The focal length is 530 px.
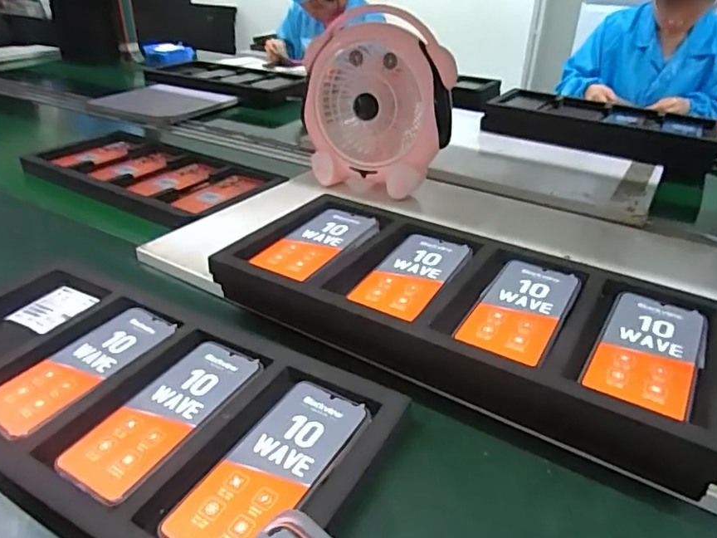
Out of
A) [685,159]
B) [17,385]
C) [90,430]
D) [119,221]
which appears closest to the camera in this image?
[90,430]

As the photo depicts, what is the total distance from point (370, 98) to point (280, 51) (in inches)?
51.90

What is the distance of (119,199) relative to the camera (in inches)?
34.25

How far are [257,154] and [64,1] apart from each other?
1.455m

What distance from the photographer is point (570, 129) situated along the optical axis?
115.7 cm

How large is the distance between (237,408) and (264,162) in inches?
29.42

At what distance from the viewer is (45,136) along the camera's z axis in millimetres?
1397

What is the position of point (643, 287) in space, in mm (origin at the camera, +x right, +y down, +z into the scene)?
(292, 19, 536)

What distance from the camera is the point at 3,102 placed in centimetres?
149.4

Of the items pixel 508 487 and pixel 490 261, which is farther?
pixel 490 261

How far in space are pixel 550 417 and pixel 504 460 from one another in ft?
0.181

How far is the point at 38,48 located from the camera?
2097mm

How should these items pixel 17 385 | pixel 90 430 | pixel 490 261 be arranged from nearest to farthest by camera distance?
pixel 90 430, pixel 17 385, pixel 490 261

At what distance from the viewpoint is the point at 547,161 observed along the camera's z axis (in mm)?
1102

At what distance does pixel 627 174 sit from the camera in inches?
39.85

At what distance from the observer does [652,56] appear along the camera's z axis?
147.8 cm

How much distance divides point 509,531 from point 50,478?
0.346 meters

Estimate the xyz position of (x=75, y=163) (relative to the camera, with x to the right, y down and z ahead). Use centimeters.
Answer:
(-53.6, -20.1, 101.3)

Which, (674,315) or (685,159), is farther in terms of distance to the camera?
(685,159)

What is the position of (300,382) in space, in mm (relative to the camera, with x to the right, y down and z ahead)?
(-53, 104, 489)

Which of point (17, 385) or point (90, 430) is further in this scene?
point (17, 385)

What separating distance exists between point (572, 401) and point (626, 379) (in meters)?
0.063

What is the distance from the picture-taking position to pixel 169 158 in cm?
104.3
